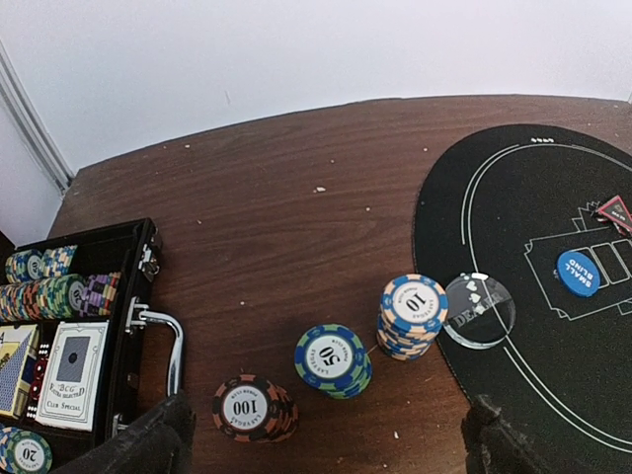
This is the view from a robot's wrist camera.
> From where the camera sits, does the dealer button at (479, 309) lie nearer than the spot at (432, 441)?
no
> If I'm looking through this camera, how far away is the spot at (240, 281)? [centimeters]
That's 27.2 centimeters.
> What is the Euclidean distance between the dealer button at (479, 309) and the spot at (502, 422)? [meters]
It comes to 0.174 meters.
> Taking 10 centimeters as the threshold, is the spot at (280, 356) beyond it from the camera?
yes
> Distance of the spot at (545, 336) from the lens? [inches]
I'd estimate 8.4 inches.
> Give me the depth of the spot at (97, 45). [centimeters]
Depth: 31.3 centimeters.
